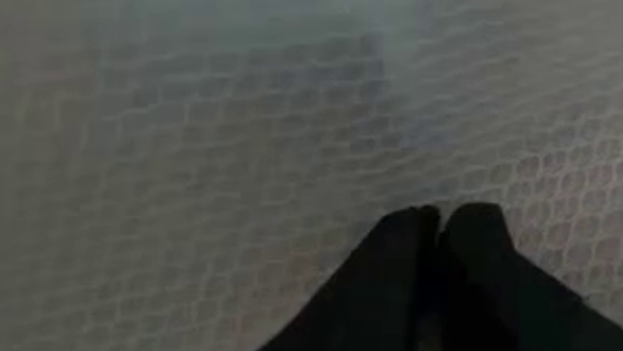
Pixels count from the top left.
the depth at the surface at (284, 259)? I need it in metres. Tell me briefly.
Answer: The estimated depth of the surface at (284, 259) from the camera is 0.112 m.
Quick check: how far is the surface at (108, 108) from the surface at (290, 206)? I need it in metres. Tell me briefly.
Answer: The estimated distance from the surface at (290, 206) to the surface at (108, 108) is 0.034 m.
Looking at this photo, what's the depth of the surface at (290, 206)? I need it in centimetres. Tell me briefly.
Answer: The surface at (290, 206) is at a depth of 11.2 cm.
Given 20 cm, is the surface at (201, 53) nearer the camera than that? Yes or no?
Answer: Yes.
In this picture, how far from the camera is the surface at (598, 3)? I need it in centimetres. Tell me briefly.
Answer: Relative to the camera, the surface at (598, 3) sits at a depth of 10.7 cm.
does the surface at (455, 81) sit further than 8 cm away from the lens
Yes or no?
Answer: Yes.
